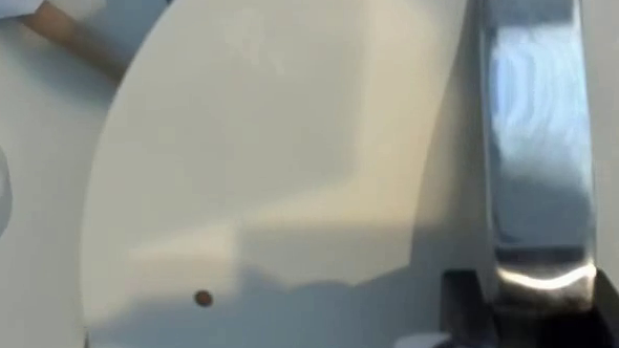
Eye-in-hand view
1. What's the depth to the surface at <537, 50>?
Its depth is about 15.8 cm.
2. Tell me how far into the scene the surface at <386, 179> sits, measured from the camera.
It's 18.0 cm away.
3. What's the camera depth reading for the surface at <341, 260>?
18.3 cm, roughly.
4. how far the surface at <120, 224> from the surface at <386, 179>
Around 6.3 cm.
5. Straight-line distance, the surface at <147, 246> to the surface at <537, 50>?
Somewhere around 9.9 cm.
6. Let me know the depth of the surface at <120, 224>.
Approximately 18.5 cm.
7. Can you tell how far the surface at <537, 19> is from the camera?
It's roughly 15.9 cm from the lens.
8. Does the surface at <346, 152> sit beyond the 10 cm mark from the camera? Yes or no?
Yes.
